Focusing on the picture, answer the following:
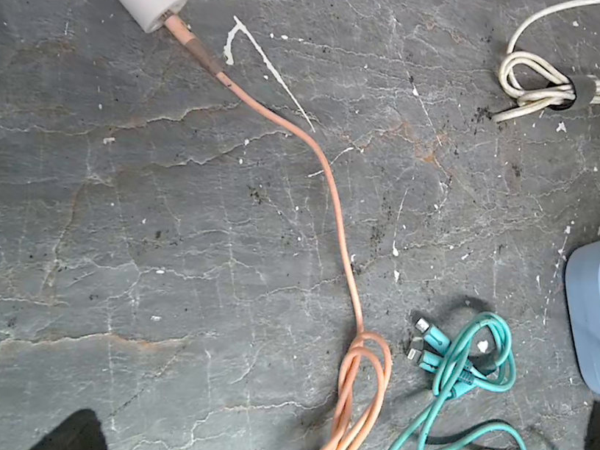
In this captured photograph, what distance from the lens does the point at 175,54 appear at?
0.237 metres

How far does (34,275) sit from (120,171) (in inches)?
1.97

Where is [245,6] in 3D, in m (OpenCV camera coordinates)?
(-0.028, -0.109, 0.253)

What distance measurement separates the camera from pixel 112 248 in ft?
0.731

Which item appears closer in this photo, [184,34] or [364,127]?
[184,34]

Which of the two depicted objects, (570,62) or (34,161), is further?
(570,62)

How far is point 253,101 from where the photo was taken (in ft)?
0.789

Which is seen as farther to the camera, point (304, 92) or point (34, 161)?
point (304, 92)

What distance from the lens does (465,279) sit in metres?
0.301

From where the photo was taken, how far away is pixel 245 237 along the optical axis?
0.246 metres

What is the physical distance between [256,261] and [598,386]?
0.246 metres

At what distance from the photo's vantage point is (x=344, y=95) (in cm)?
27.4

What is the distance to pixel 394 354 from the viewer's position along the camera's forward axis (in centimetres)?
27.7

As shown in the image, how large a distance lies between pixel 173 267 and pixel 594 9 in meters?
0.389

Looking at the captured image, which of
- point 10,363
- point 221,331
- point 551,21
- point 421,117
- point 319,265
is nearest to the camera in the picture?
point 10,363

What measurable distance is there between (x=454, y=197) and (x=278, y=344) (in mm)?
138

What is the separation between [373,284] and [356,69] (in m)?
0.116

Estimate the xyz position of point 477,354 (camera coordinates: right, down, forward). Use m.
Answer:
(0.109, 0.072, 0.300)

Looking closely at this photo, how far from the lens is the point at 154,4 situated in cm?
21.4

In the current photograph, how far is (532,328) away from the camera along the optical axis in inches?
12.68

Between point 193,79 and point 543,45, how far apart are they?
0.267m

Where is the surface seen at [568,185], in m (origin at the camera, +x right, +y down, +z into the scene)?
(0.200, -0.028, 0.347)

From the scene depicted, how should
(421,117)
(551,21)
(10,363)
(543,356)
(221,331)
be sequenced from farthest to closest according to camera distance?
(551,21) > (543,356) > (421,117) > (221,331) > (10,363)
